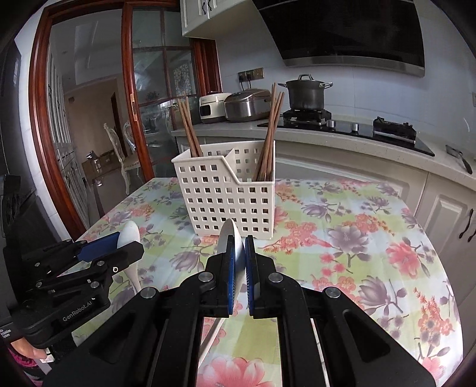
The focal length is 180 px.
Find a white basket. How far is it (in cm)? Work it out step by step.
Pixel: (219, 190)
Edges: (181, 189), (274, 189)
Span in the image = 274 - 181 = 93 px
Physical span ~ 14.2 cm
Depth = focal length * physical span / span in the image = 180 * 14.2 / 93 = 27.5 cm
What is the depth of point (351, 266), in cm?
22.2
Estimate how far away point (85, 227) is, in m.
1.39
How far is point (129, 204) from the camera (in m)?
0.48
